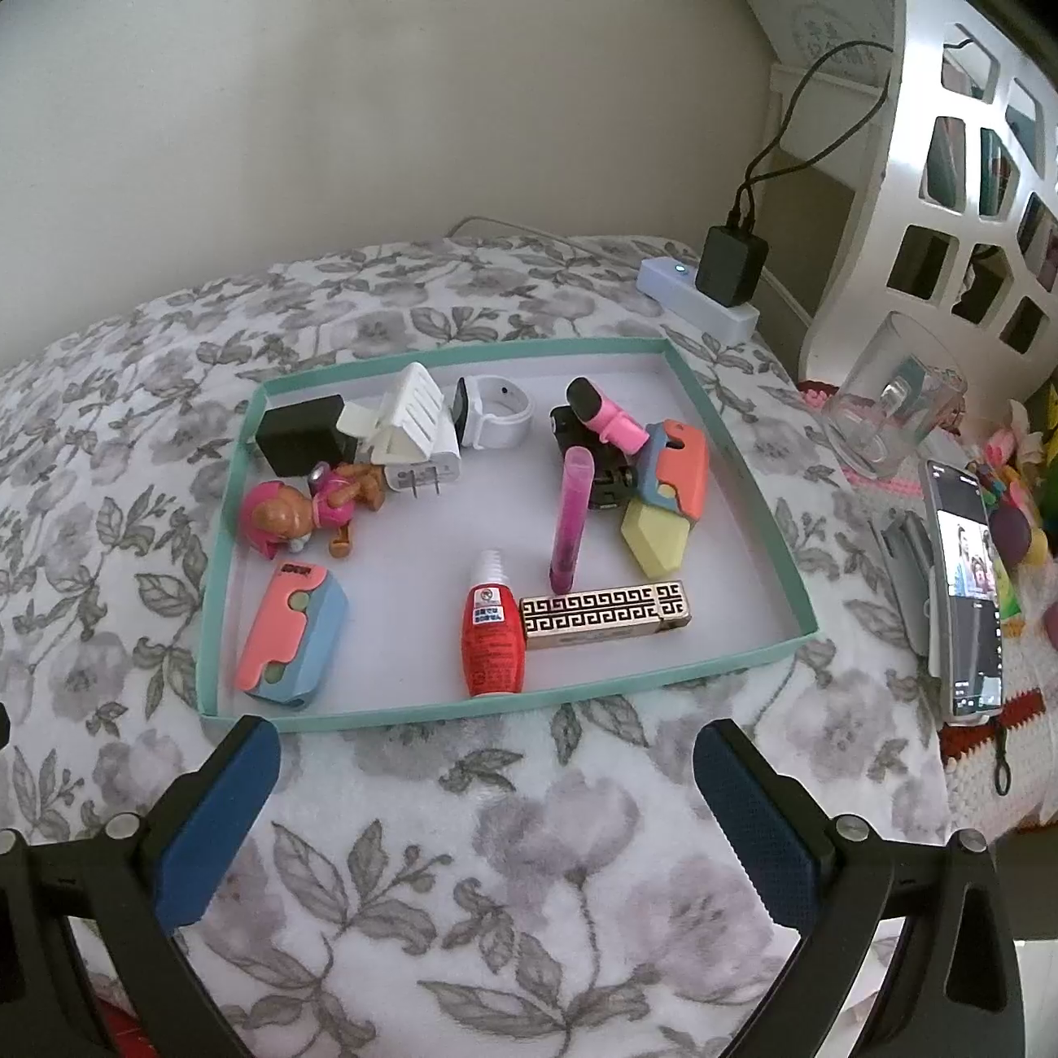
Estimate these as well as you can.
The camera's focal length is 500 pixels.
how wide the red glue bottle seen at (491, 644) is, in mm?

Close to 27 mm.

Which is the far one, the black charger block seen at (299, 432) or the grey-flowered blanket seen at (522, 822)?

The black charger block sits farther back.

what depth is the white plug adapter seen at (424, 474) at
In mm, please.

It's 273 mm away.

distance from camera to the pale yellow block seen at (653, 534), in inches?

I'd estimate 9.6 in.

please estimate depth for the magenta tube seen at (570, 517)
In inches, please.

That's 7.8 in.

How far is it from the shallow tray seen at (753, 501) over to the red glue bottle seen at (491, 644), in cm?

About 16.8 cm apart.

